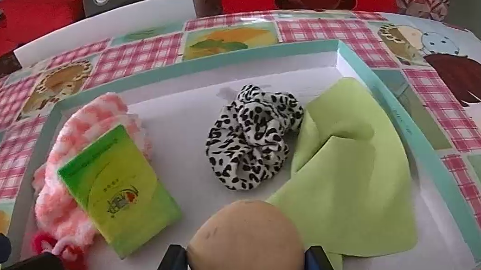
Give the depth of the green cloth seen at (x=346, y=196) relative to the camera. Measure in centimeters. 16.2cm
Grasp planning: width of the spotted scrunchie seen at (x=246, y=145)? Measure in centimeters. 5.1cm
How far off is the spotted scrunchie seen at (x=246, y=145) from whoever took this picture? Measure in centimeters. 17.7cm
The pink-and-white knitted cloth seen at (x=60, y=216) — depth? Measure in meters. 0.167m
